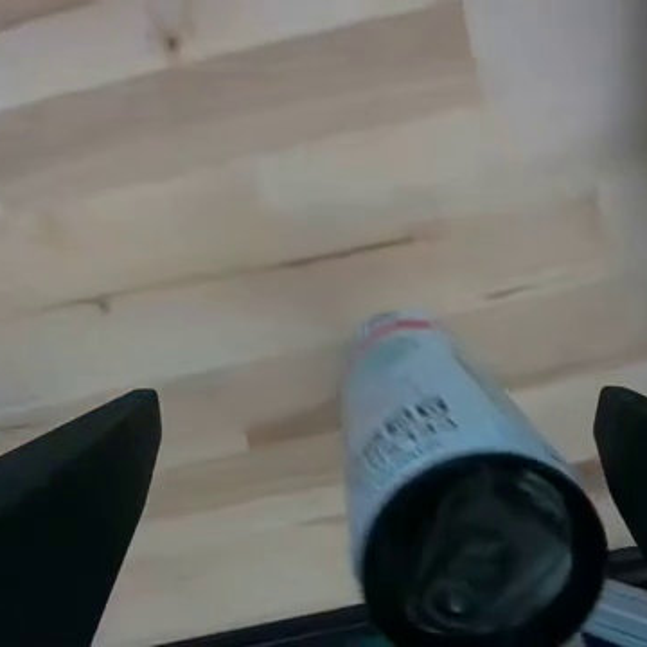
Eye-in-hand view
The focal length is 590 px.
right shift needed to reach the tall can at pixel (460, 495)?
Yep.
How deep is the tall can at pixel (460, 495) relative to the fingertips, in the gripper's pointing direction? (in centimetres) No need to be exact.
Approx. 1 centimetre.
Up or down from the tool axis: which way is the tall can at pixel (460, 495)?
It's down.
